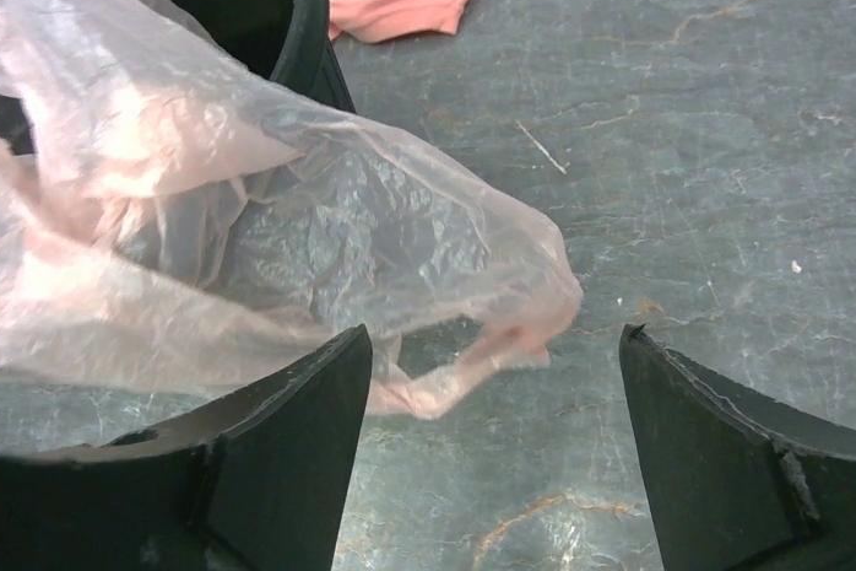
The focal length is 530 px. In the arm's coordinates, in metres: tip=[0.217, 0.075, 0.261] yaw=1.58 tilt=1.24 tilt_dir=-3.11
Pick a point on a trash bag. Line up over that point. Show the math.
Trash bag: pixel (222, 221)
Going straight down, the gripper lands at: (518, 420)
Offset right in the picture ≈ -0.085 m
Offset up in the picture ≈ 0.036 m
Picture right, in the arm's axes = (cos(yaw), sin(yaw)) = (cos(1.58), sin(1.58)) = (-0.009, 1.000)
Picture up, in the arm's axes = (-sin(yaw), cos(yaw)) = (-1.000, -0.009)
Move = offset right × picture right + offset up × picture up = -0.085 × (-0.009, 1.000) + 0.036 × (-1.000, -0.009) = (-0.035, -0.085) m
Goal = tip + move = (0.217, 0.075) + (-0.035, -0.085) = (0.182, -0.010) m
Distance to move = √((-0.035)² + (-0.085)²) = 0.092 m
Lined up before the move (within 0.02 m)? 0.092 ≥ 0.02, so no
